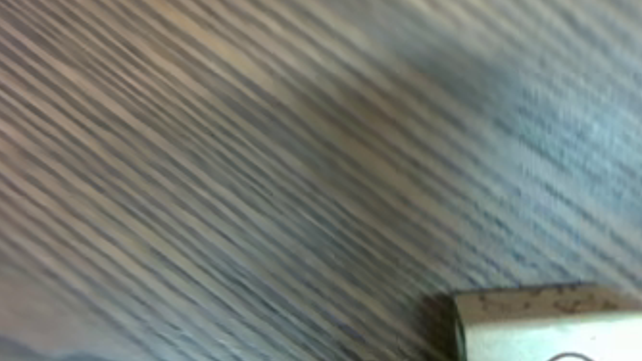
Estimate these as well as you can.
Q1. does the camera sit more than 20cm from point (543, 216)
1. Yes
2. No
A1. 2. No

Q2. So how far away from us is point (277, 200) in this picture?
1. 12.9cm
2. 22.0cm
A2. 1. 12.9cm

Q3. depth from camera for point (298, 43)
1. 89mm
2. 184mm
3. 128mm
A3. 3. 128mm

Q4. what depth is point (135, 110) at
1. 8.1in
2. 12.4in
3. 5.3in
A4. 3. 5.3in

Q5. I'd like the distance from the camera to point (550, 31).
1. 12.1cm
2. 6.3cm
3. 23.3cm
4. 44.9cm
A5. 1. 12.1cm

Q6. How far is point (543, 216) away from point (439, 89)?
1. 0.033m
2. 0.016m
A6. 1. 0.033m

